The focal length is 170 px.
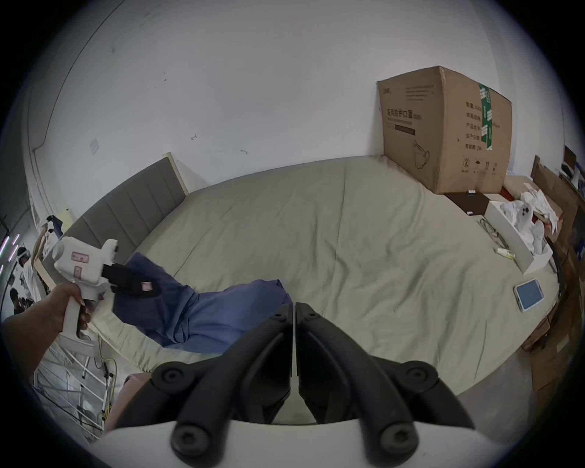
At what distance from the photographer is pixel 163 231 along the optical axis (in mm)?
763

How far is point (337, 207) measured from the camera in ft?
1.838

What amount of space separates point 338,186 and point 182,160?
45.67 inches

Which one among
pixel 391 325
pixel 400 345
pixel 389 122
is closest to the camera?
pixel 400 345

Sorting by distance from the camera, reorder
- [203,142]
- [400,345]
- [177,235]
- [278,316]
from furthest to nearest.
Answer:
[203,142], [177,235], [400,345], [278,316]

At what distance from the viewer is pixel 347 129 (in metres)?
0.916

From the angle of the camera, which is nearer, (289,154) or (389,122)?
(389,122)

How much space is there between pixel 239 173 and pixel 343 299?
110.8cm

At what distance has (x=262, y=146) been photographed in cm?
102.0

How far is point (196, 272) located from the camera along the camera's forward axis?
1.482 feet

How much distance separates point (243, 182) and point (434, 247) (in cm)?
99.3

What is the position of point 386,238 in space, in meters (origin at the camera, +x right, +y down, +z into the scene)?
(0.242, 0.010, 0.402)

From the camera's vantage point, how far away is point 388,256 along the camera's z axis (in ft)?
1.179

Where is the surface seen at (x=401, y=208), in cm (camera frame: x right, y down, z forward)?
(35.0, -8.2, 48.2)

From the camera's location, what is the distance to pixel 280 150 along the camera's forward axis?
103.2 centimetres

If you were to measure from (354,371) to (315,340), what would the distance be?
2.6cm

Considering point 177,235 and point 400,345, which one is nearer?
point 400,345

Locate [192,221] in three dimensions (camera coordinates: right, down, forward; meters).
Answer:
(-0.484, -0.065, 0.749)

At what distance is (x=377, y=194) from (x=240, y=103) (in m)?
0.950

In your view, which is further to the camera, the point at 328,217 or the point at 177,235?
the point at 177,235

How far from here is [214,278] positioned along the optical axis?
417mm

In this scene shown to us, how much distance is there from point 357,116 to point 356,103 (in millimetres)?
82

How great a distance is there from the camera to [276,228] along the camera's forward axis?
53.6 centimetres
